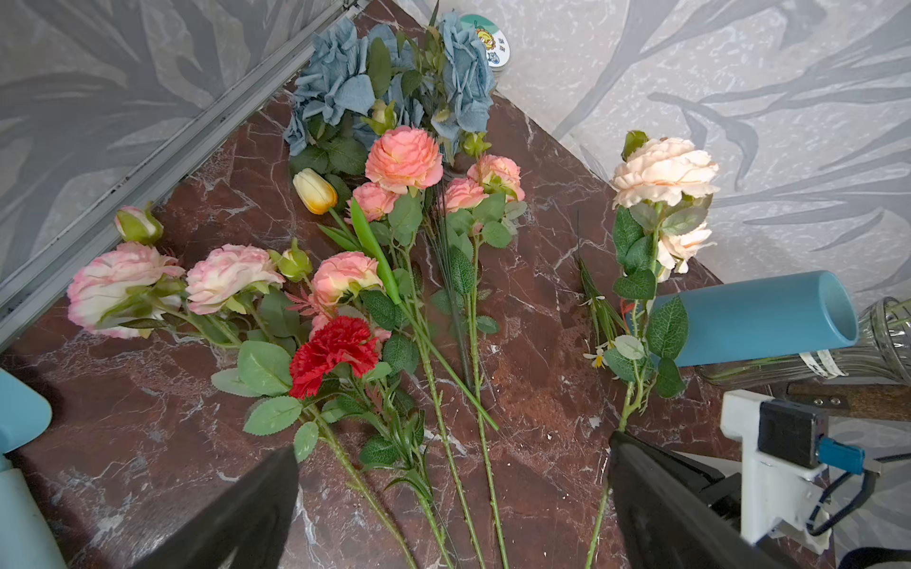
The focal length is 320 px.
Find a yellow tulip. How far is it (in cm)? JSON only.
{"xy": [318, 194], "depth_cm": 32.0}
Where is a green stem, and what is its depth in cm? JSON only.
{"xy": [327, 433], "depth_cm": 28.0}
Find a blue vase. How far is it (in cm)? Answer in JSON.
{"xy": [779, 315], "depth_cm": 33.0}
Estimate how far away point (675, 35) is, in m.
0.400
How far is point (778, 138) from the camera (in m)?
0.440
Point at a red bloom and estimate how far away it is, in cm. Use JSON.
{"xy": [339, 342], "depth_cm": 24.2}
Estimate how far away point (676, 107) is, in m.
0.461
